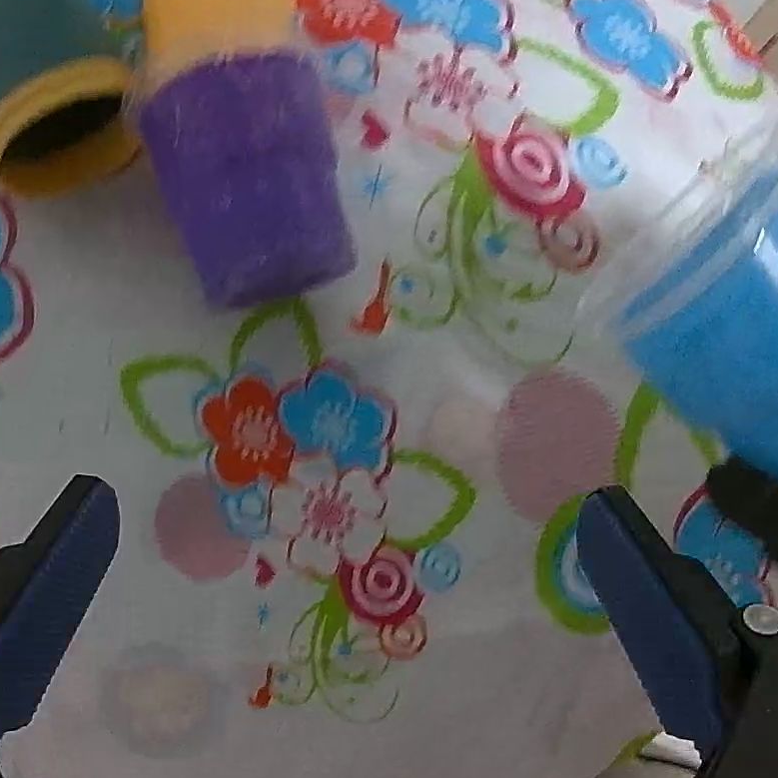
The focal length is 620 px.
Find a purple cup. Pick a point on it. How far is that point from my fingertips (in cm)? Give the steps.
Where the fingertips would meet: pixel (341, 471), depth ~ 13.1 cm
Purple cup: pixel (240, 146), depth ~ 18.0 cm
Ahead = object depth - fingertip depth = 18.0 - 13.1 = 4.9 cm
Right of the fingertips ~ -3.1 cm
Down from the fingertips ~ -8.5 cm
Distance = sqrt(ahead**2 + right**2 + down**2) = sqrt(4.9**2 + (-3.1)**2 + (-8.5)**2) = 10.3 cm
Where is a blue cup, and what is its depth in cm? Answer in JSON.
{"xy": [739, 308], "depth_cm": 10.3}
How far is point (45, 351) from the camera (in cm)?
21.3
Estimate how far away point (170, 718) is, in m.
0.18
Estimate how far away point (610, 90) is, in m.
0.29
